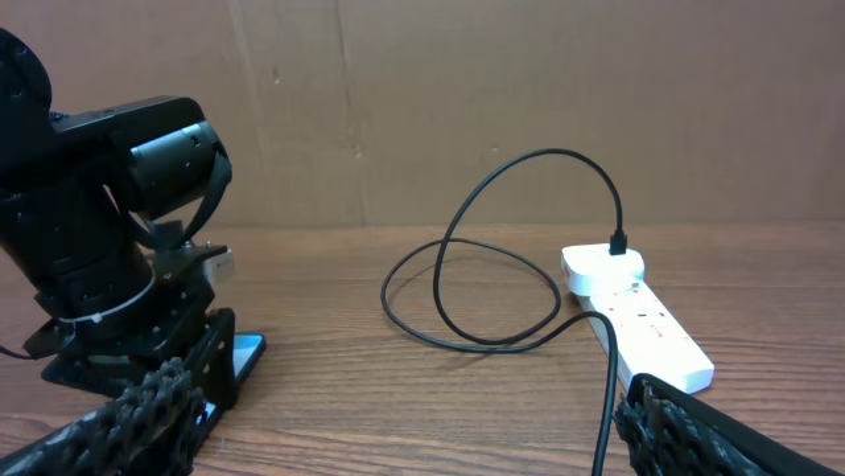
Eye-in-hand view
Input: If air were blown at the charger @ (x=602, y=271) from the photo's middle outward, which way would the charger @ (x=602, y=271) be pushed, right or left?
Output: right
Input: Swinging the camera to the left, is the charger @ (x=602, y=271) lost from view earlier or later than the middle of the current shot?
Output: earlier
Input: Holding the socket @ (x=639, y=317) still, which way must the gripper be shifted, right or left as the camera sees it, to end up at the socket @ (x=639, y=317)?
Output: right
